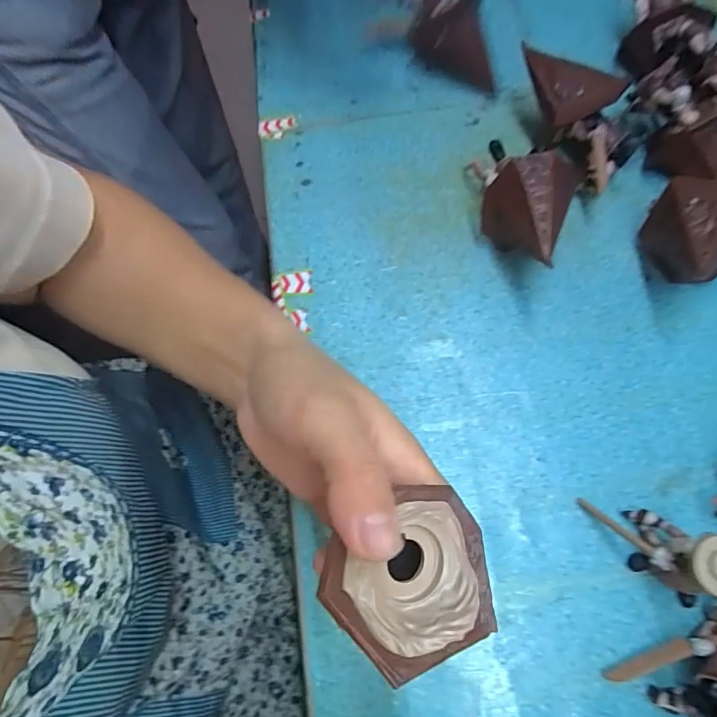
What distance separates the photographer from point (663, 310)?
0.988 feet

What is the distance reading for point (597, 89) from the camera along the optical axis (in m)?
0.32

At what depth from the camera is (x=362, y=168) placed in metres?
0.36

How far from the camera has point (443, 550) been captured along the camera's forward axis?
6.85 inches

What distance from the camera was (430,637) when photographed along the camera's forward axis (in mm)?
154

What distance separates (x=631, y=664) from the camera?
0.21m

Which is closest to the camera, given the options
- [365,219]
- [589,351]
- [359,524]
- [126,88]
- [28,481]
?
[359,524]

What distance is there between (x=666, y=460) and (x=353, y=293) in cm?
22.3

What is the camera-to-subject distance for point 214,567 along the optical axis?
378mm

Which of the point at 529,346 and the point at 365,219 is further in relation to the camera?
the point at 365,219

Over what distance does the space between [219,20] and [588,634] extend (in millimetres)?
902

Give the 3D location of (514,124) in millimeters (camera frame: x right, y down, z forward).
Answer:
(126, -184, 379)

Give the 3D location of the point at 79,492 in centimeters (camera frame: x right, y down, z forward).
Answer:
(-11.3, 5.6, 21.0)

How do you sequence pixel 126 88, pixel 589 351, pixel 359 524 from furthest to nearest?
pixel 126 88
pixel 589 351
pixel 359 524

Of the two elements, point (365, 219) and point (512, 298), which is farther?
point (365, 219)

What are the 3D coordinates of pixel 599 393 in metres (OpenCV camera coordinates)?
(0.153, 0.022, 0.281)

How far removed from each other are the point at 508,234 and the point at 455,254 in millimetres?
39

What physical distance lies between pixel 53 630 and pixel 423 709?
0.17 metres

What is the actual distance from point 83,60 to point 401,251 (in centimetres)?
39.7

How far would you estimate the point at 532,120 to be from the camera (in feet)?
1.23

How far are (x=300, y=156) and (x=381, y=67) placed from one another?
4.32 inches

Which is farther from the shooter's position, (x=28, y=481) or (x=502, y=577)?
(x=502, y=577)

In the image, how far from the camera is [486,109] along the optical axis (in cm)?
38.5
